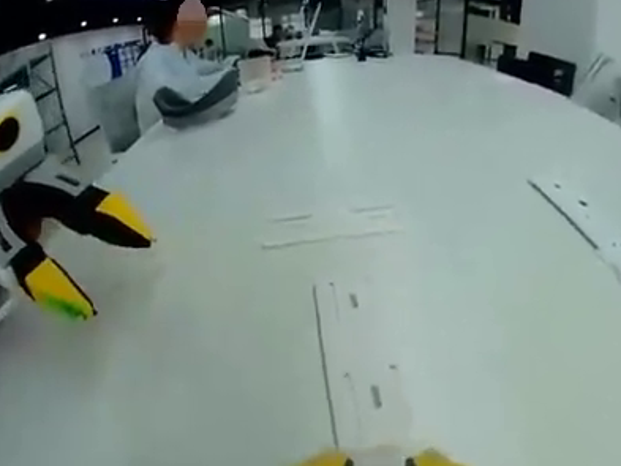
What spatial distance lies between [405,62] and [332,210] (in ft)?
3.895

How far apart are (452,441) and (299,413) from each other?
0.235ft

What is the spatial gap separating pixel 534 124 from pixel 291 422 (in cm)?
62.8

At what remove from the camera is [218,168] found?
1.274 ft

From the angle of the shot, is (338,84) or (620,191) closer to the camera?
(620,191)

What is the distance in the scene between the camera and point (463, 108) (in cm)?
55.3

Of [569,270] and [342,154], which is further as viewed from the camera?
[342,154]

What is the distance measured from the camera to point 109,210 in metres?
0.197

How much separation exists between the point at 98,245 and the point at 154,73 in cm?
111.3

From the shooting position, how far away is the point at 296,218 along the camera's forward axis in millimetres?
271

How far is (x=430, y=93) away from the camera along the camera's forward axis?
652 mm

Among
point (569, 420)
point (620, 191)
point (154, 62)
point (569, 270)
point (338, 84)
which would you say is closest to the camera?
point (569, 420)

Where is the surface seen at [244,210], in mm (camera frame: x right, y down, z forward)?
(-59, -21, 293)

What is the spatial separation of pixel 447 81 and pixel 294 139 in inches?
24.83

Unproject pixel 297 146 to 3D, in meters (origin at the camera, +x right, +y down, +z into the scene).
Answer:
(-0.018, -0.109, 0.411)

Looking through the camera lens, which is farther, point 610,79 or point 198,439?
point 610,79

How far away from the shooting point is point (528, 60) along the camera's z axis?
2.078m

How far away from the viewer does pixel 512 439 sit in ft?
0.350

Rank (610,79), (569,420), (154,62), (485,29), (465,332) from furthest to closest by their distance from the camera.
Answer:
(485,29), (610,79), (154,62), (465,332), (569,420)

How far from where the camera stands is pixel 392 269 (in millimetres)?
209

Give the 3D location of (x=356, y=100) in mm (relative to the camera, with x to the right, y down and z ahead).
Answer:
(77, -259, 607)

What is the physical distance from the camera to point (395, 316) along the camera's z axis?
177mm

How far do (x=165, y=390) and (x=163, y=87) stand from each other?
2.077ft
